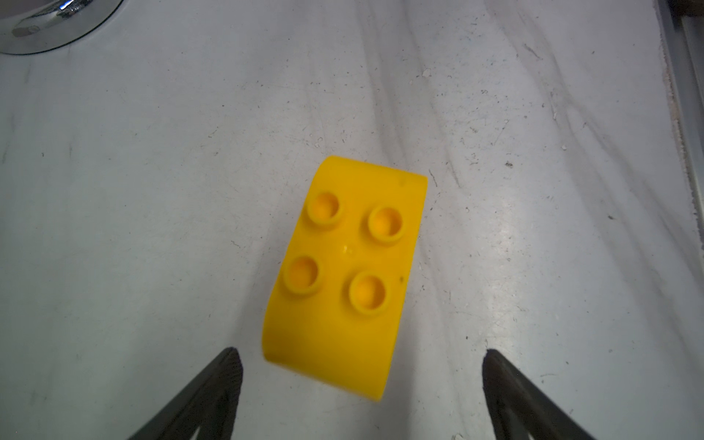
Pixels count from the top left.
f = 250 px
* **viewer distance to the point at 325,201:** 2.8 in
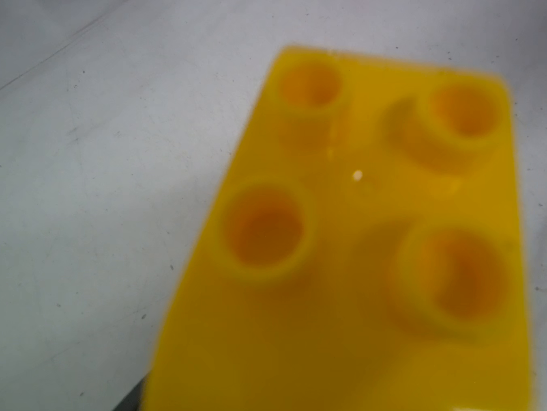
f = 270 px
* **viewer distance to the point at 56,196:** 5.8 in
